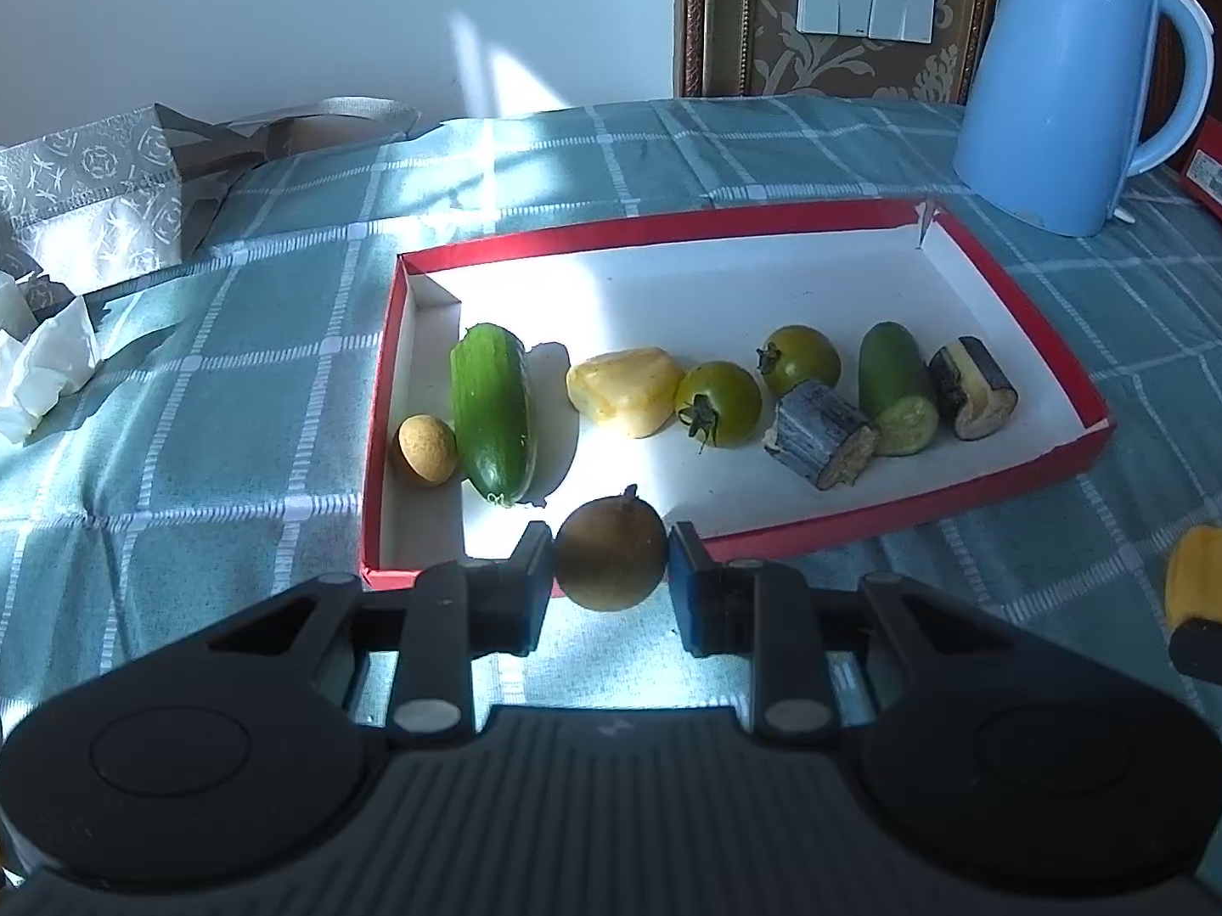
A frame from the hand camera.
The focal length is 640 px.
(1) Pulled directly away from the camera, would the half cucumber at <895, 386> lead the way ahead of the round brown fruit at <611, 556>?
Solution: yes
(2) Suppose the round brown fruit at <611, 556> was accidentally set down in the half cucumber at <895, 386>'s spot. To return it, should it go left or right in this view?
Solution: left
(3) Which half of the picture (right or left) would you mask so that the blue kettle at <1067, 81> disappears?
Solution: right
(4) If this photo were mirrored left-to-right, would the blue kettle at <1067, 81> then appear to the right of the round brown fruit at <611, 556>?
Solution: no
(5) Would lifting the small brown fruit at <426, 448> straight up in the picture leave it on the left side of the image?
Solution: yes
